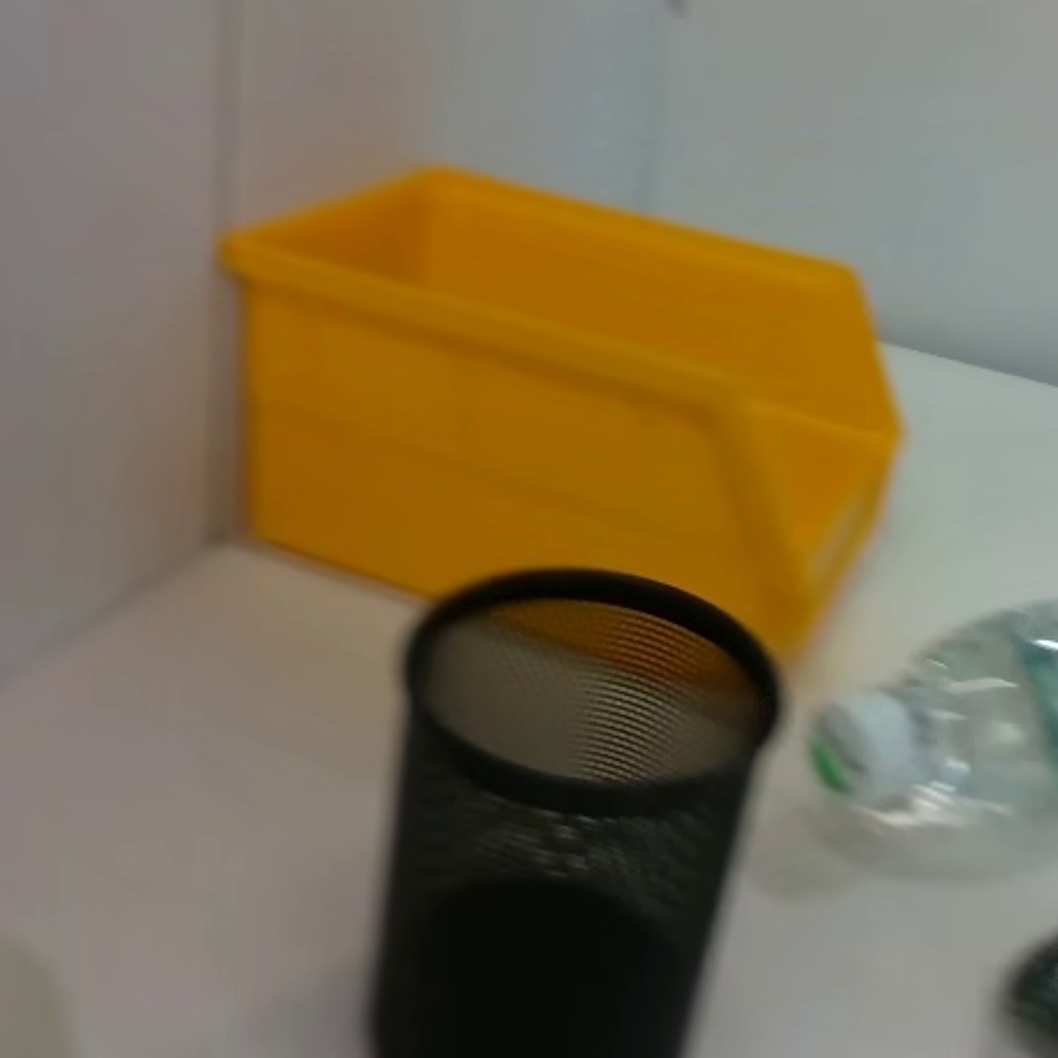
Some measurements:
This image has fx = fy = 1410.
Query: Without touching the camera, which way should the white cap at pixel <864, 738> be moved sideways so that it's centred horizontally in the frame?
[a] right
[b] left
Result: b
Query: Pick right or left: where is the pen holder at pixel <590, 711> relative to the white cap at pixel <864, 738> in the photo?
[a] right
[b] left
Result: b
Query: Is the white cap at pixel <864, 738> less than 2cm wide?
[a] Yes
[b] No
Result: b
